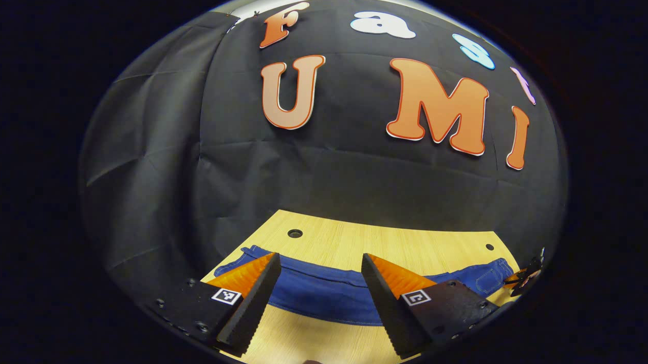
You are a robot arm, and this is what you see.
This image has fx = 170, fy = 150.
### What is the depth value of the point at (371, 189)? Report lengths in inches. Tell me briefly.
22.6 inches or so.

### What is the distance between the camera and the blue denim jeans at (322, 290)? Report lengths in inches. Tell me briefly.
Estimated at 12.2 inches.

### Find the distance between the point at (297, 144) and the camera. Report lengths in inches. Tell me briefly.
The depth is 21.8 inches.

